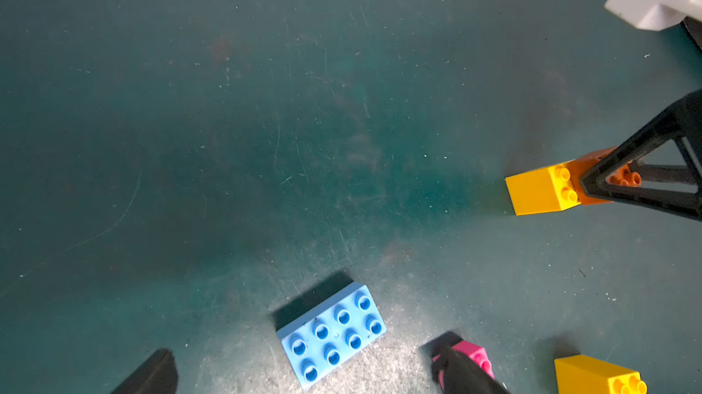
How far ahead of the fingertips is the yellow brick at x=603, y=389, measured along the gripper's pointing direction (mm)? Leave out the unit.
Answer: 71
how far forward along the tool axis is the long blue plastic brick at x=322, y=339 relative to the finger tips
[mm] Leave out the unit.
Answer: 63
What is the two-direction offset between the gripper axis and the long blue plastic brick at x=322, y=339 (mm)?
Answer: right: 8, down: 61
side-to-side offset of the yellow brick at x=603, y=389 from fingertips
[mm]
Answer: right: 209
